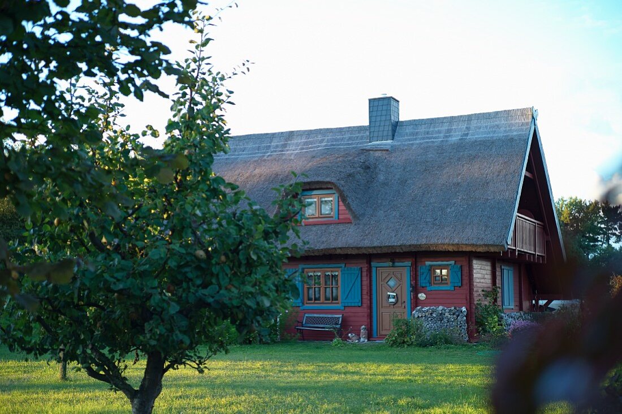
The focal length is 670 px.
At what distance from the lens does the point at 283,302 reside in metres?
4.33

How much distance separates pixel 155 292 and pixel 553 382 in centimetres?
323

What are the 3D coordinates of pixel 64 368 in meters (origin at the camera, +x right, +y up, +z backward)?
(-3.79, -2.48, -10.29)

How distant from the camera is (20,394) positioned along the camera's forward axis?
882cm

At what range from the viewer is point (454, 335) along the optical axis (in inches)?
663

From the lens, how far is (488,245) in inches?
657

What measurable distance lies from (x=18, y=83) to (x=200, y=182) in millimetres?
2179

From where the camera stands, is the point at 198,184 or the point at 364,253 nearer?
the point at 198,184

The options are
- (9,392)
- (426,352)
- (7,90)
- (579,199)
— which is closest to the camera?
(579,199)

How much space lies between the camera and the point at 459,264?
1780cm

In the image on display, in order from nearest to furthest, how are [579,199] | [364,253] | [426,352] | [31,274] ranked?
1. [579,199]
2. [31,274]
3. [426,352]
4. [364,253]

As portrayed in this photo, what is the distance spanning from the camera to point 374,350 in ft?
51.1

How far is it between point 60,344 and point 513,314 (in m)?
16.0

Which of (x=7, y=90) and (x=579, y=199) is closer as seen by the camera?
(x=579, y=199)

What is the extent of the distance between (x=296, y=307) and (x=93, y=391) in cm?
1057

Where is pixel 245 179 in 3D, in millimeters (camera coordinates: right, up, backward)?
(-2109, 904, -21641)

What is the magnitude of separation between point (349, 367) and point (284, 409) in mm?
4554

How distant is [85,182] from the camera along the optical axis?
2.23 meters

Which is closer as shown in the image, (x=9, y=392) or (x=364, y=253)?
(x=9, y=392)

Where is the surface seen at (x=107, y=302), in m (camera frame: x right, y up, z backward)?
(-1.38, -0.64, -4.52)

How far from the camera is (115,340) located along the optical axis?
4.70 meters

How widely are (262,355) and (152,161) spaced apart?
1278 centimetres

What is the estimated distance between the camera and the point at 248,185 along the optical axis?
69.5 feet
